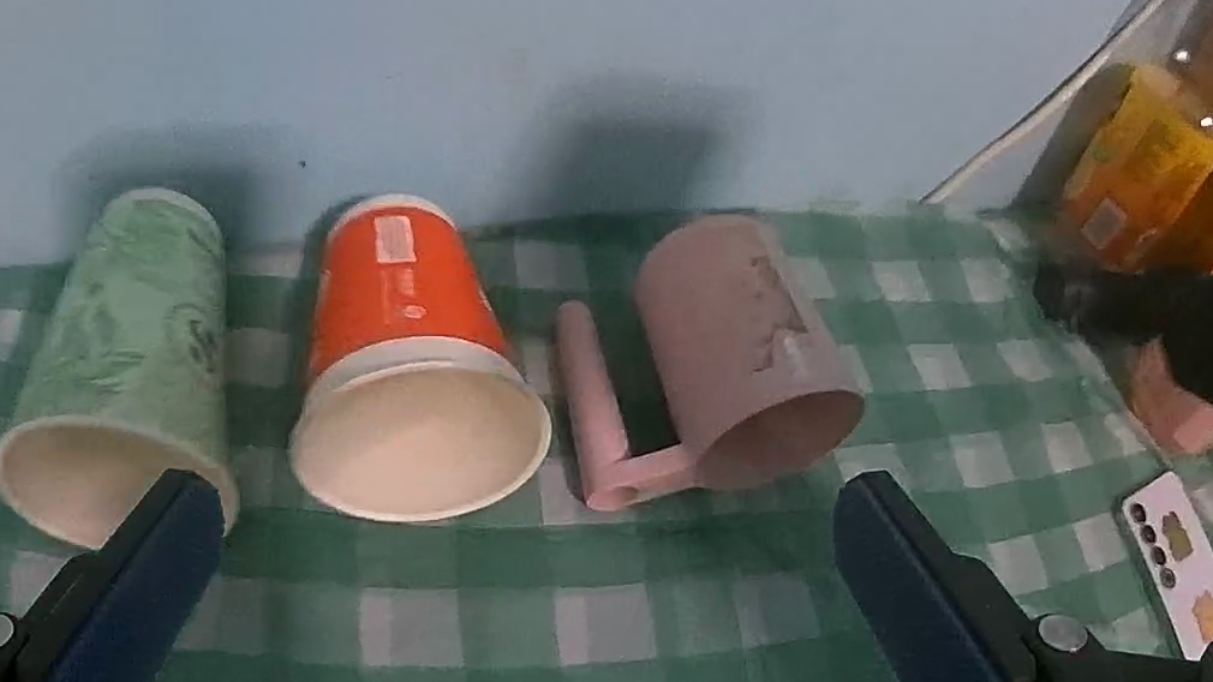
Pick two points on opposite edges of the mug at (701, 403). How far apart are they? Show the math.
Actual span ≈ 10.4 cm
Edge pixels: (638, 271), (742, 489)
Apparent span = √((742 - 638)² + (489 - 271)²) = 242 px
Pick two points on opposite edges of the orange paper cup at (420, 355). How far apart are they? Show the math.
Actual span ≈ 7.2 cm
Edge pixels: (301, 415), (495, 318)
Apparent span = √((495 - 301)² + (415 - 318)²) = 217 px
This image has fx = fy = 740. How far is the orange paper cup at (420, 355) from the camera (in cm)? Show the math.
Depth = focal length · actual span / apparent span = 740 · 7.2 / 217 = 24.6 cm
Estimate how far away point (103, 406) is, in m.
0.191
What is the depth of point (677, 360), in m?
0.281
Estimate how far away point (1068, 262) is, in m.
0.390
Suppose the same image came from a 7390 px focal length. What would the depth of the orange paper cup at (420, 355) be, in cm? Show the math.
Depth = focal length · actual span / apparent span = 7390 · 7.2 / 217 = 245.2 cm
